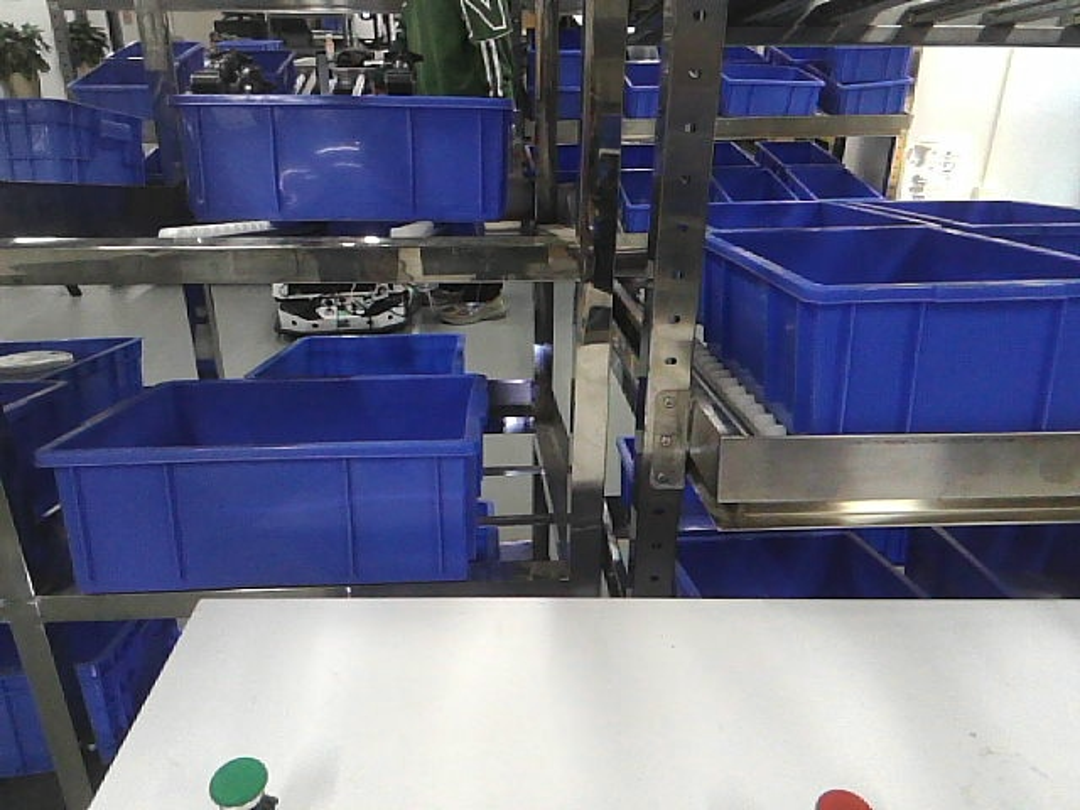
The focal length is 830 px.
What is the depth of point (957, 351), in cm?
80.8
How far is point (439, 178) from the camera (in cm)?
119.3
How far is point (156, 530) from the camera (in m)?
0.941
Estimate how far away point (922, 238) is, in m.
1.222
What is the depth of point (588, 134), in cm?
77.5
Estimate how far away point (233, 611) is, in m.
0.846
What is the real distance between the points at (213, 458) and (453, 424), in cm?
40.8
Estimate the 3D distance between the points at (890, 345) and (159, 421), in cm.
95.0
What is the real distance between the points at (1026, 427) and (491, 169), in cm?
76.6
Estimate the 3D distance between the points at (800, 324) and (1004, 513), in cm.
30.1
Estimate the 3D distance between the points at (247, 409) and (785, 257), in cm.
82.9
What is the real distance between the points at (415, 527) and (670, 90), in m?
0.534
